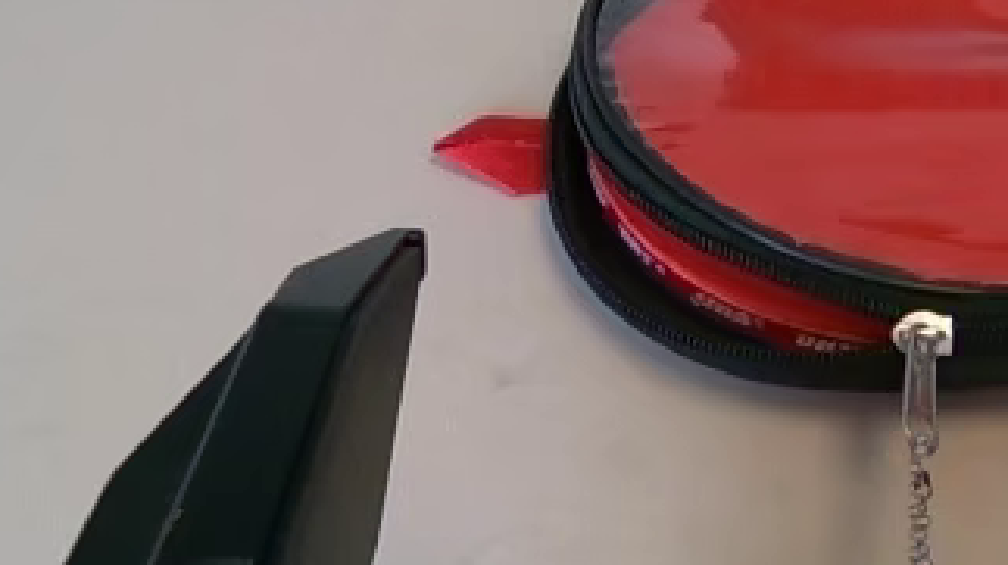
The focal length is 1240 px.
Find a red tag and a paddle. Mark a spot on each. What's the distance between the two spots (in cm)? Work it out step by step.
Red tag: at (497, 151), depth ≈ 28.7 cm
Paddle: at (919, 92), depth ≈ 29.5 cm
Gap across the image ≈ 10.0 cm
Depth gap = 29.5 - 28.7 = 0.8 cm
Total distance = √(gap across the image² + depth gap²) = √(10.0² + 0.8²) = 10.0 cm
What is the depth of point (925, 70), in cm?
29.9
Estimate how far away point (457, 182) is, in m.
0.29
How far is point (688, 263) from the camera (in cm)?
24.5
